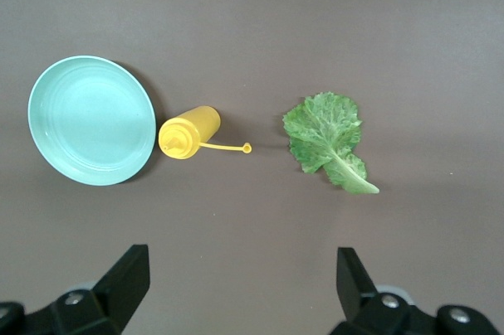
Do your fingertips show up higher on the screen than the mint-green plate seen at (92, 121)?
No.

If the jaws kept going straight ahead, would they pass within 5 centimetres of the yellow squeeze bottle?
no

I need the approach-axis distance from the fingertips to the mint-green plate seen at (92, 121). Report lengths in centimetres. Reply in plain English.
34.9 centimetres from the fingertips.

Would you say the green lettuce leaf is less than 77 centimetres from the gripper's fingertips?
yes

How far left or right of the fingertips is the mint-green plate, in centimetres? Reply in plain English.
From here, 26.1 centimetres to the left.

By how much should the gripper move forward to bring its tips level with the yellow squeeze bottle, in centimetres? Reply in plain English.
19.4 centimetres along the approach axis.

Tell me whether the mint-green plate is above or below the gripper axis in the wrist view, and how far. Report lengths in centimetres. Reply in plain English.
4.5 centimetres up in the wrist view.

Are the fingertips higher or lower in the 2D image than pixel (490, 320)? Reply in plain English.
The fingertips are higher in the 2D image.

